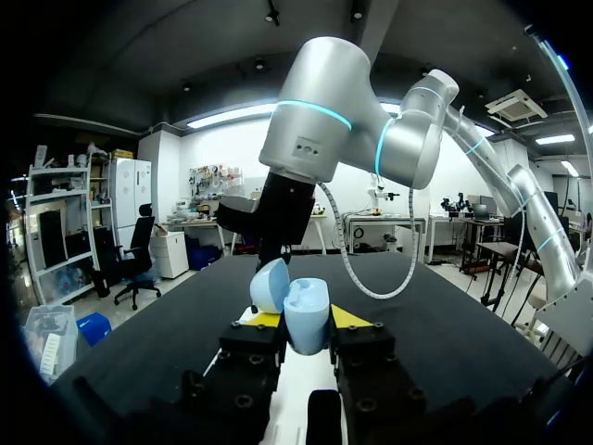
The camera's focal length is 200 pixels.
distance from camera to the case at <306, 318> - 0.3 ft
the spot at <359, 193> observed depth - 9.9 ft
camera range gap the spot at <218, 159> over the spot at <197, 123> - 1.7 ft
